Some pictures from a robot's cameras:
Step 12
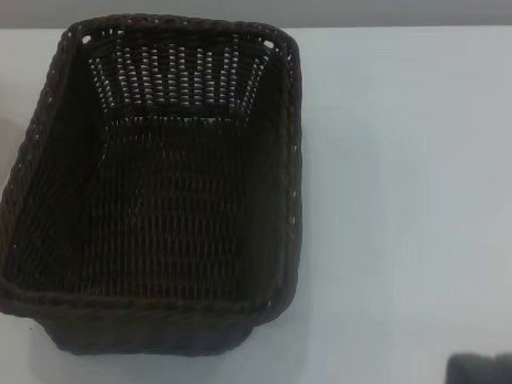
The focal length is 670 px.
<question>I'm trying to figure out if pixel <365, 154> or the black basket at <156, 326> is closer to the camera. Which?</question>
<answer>the black basket at <156, 326></answer>
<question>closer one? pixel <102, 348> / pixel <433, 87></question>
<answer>pixel <102, 348></answer>
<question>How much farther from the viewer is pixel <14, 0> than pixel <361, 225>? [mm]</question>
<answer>around 200 mm</answer>
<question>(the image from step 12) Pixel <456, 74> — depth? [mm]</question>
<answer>around 680 mm</answer>
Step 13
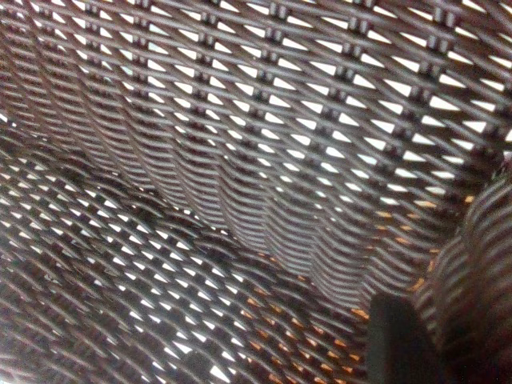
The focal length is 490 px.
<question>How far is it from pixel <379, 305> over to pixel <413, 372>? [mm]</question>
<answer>around 29 mm</answer>
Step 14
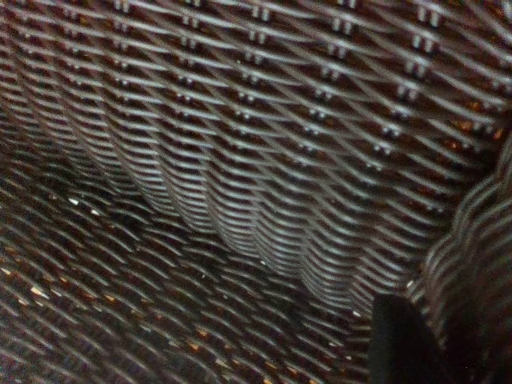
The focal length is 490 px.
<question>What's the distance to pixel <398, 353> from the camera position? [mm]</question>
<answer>around 95 mm</answer>
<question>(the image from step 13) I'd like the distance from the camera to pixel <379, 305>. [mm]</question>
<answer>around 116 mm</answer>
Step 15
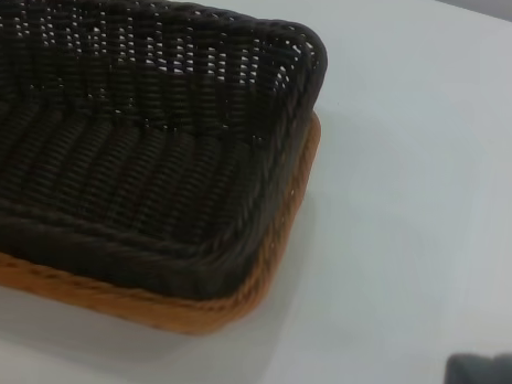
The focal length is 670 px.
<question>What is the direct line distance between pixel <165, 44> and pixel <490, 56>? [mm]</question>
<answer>around 325 mm</answer>
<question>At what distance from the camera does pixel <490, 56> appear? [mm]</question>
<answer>around 654 mm</answer>
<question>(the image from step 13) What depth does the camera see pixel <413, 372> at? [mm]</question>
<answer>around 88 mm</answer>
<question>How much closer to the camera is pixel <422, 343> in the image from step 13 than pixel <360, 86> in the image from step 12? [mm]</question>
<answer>568 mm</answer>
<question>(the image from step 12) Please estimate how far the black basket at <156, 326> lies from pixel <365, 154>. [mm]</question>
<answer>around 284 mm</answer>
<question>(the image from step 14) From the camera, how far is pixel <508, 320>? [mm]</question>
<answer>around 112 mm</answer>
